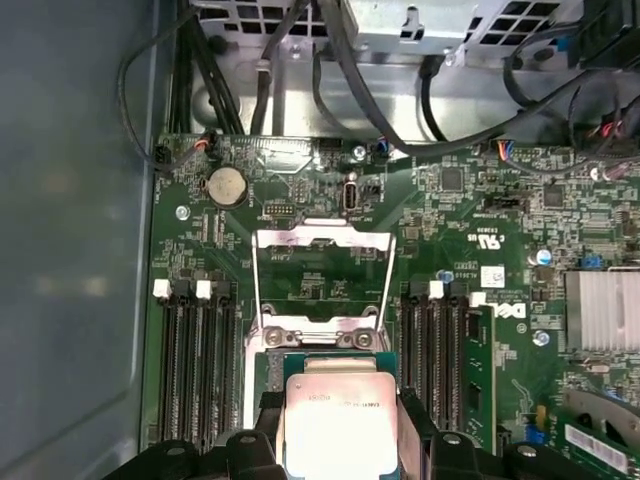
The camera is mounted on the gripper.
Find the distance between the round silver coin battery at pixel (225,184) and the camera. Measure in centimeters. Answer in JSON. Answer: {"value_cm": 20.9}
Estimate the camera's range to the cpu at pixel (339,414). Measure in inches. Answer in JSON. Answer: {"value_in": 5.8}
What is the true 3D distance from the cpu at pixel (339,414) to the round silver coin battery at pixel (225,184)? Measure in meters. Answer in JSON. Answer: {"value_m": 0.127}
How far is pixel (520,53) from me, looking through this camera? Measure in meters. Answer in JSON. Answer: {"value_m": 0.240}
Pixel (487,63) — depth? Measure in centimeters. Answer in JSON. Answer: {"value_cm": 24.2}
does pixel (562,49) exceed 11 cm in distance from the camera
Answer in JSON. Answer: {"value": true}
